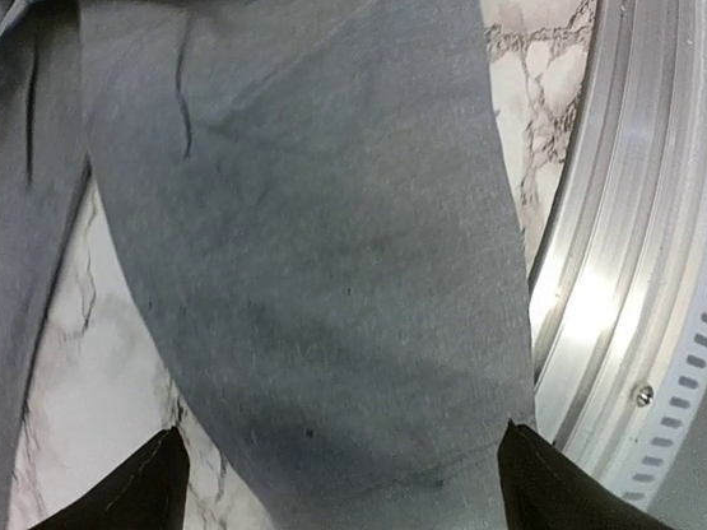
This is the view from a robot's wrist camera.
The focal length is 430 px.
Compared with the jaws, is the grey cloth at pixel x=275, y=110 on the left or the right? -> Left.
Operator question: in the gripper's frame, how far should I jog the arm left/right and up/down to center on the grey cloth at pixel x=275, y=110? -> 23 millimetres to the left; 65 millimetres up.
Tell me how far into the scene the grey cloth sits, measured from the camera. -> 145 millimetres.
